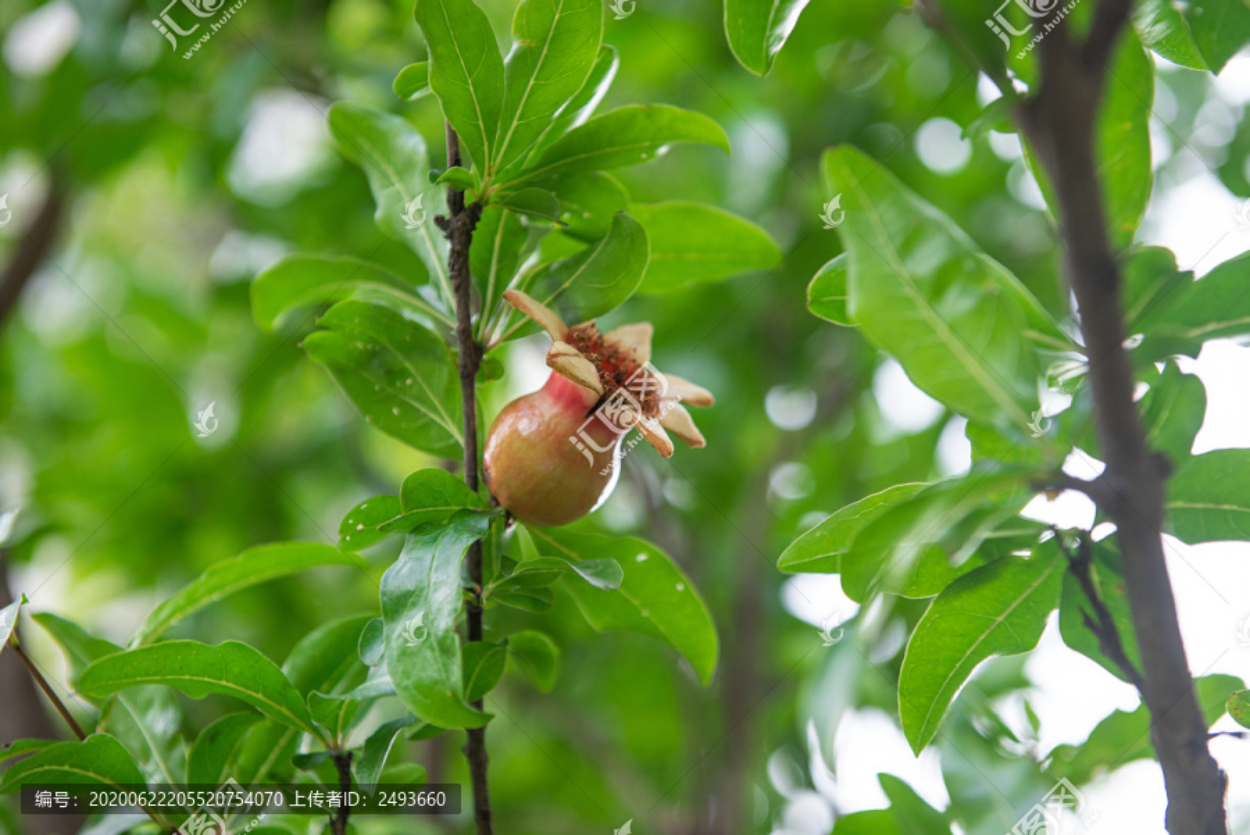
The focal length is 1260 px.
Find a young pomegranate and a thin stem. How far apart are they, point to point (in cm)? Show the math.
Young pomegranate: at (584, 418), depth ≈ 27.7 cm
Thin stem: at (46, 687), depth ≈ 27.7 cm
Offset in the image plane ≈ 13.2 cm
Depth offset = 27.7 - 27.7 = 0.0 cm
Straight-line distance = sqrt(offset in the image plane^2 + depth offset^2) = sqrt(13.2^2 + 0.0^2) = 13.2 cm
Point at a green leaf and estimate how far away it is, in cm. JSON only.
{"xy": [936, 298], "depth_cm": 21.2}
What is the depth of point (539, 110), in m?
0.27
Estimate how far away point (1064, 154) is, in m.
0.21
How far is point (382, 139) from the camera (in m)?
0.30
